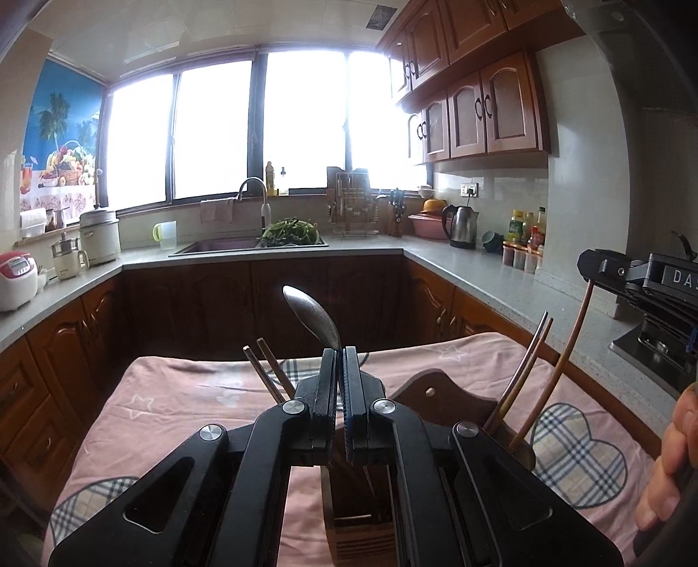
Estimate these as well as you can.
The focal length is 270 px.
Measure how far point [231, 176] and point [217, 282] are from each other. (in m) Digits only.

0.96

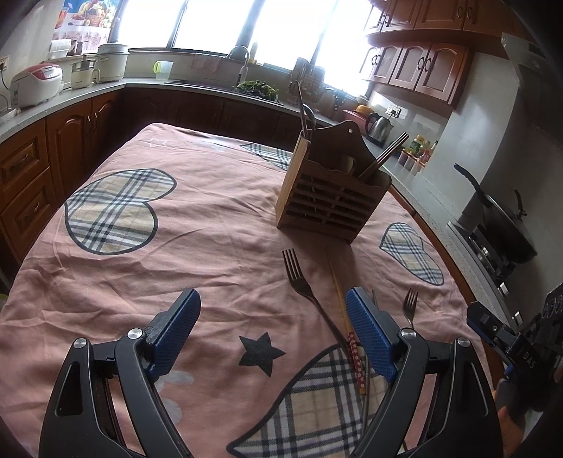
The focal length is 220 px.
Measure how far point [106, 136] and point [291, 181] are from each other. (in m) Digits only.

1.36

